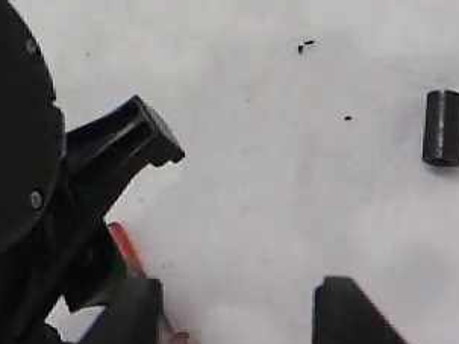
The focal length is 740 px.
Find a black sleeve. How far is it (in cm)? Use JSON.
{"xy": [441, 129], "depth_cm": 33.6}
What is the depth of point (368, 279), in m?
0.341
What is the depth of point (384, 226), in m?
0.346
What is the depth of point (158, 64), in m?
0.387
